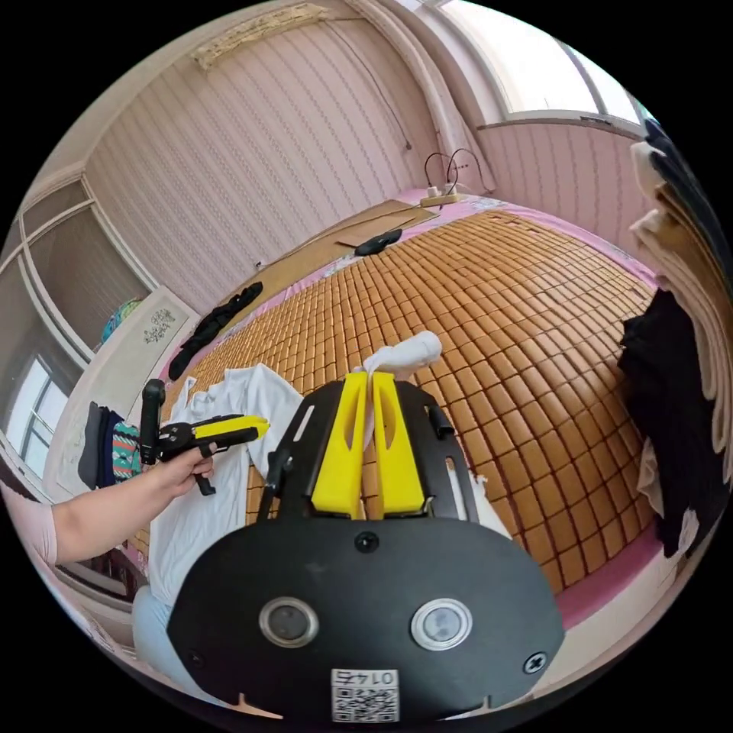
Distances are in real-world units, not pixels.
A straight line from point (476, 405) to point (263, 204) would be 178cm long.
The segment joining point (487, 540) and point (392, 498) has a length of 3cm.
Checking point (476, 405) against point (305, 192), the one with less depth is point (476, 405).
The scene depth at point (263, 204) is 115cm.
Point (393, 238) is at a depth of 67cm.
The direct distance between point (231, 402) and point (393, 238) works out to 73cm.
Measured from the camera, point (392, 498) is 6cm away.
